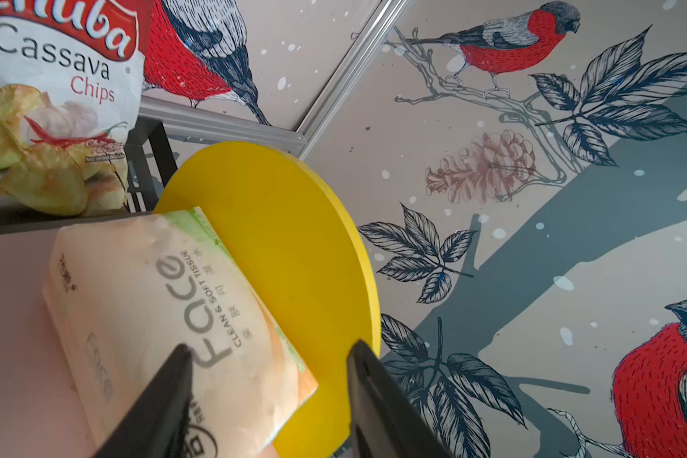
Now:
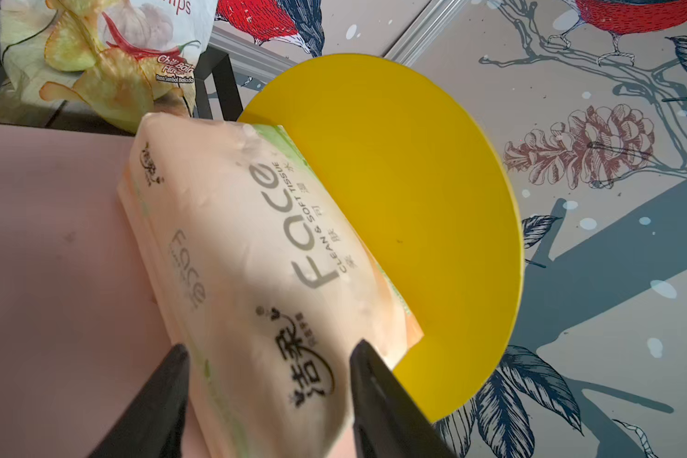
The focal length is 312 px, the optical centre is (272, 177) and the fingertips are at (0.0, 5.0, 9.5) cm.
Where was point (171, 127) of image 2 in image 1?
[84, 238]
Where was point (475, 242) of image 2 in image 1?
[340, 295]
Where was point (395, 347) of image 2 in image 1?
[285, 405]
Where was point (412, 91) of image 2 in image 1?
[285, 174]
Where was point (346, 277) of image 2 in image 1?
[240, 350]
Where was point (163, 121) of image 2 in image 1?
[77, 233]
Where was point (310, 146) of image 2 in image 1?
[220, 220]
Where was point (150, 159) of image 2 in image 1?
[66, 268]
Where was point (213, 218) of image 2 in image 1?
[119, 319]
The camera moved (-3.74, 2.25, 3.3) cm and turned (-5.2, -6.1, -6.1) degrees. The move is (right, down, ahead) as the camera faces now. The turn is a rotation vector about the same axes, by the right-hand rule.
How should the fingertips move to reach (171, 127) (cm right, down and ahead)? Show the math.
Match in image 1: (84, 238)
Lens distortion: small, but non-square pixels can throw off triangulation
Depth ≈ 13.3 cm
Right of the camera = (x - centre x) · depth / focal length = (171 - 272) · 13.3 / 312 = -4.3 cm
Down from the camera = (y - centre y) · depth / focal length = (127 - 177) · 13.3 / 312 = -2.1 cm
From the fingertips = (right, down, depth) - fingertips = (-4.3, -2.1, 13.3) - (0.0, 5.0, 9.5) = (-4.3, -7.1, 3.8) cm
If I closed now, would that point be between the fingertips? no
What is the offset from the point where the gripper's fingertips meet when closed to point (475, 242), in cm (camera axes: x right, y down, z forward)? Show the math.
Match in image 1: (340, 295)
Lens distortion: small
With the camera's turn undone = (340, 295) rotated by (5.2, 6.1, 6.1) degrees = (361, 275)
Disparity in x = 361 - 475 = -114 px
Pixels from centre = 361 - 272 = 89 px
Depth = (focal length · move right - pixels from centre · move ahead) / disparity = (312 · (-3.74) - 89 · 3.3) / (-114) = (-1166.88 - 293.7) / (-114) = -1460.58 / (-114) = 12.8 cm
Right of the camera ≈ 8.4 cm
Down from the camera ≈ 2.5 cm
From the fingertips = (right, down, depth) - fingertips = (8.4, 2.5, 12.8) - (0.0, 5.0, 9.5) = (8.4, -2.5, 3.3) cm
If I closed now, would that point be between the fingertips? no
